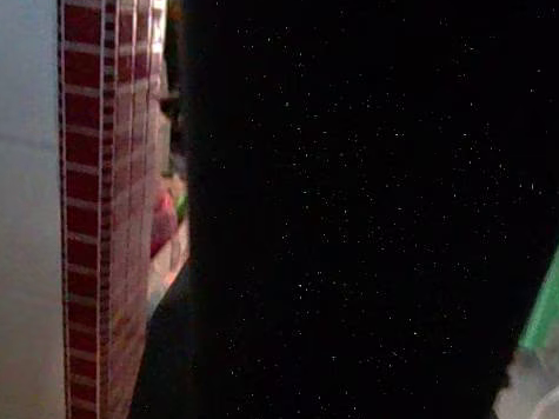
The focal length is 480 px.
z offset the point at [125, 247] from the point at [112, 70]: 155 mm
depth of the point at [84, 190]: 572 mm
the point at [101, 396] depth estimate: 715 mm
distance from camera to the point at [140, 287]: 778 mm
camera range to the point at [140, 174]: 670 mm
d(the point at [140, 174], the point at [84, 190]): 109 mm
